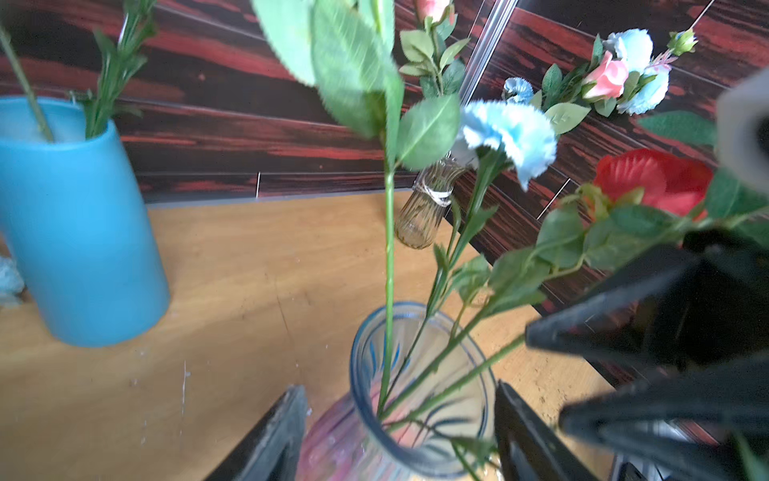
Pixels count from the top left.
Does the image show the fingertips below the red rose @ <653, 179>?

Yes.

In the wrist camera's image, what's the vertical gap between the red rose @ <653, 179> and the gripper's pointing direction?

4.3 cm up.

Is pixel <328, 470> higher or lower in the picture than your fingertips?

Lower.

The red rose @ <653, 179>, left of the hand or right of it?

Right.

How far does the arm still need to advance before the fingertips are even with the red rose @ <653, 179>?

11.6 cm.

